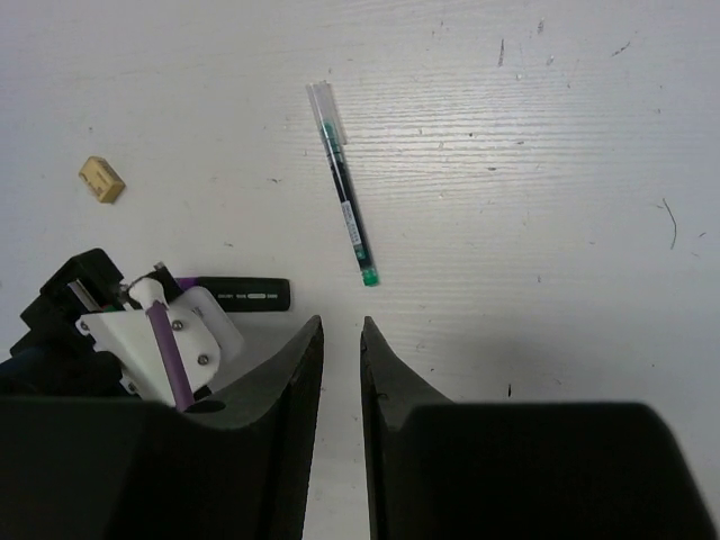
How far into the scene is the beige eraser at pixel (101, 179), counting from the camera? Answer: 0.354 m
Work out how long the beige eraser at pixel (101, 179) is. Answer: 0.037 m
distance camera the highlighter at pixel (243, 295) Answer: 0.322 m
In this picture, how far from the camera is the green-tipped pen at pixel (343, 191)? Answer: 0.295 m
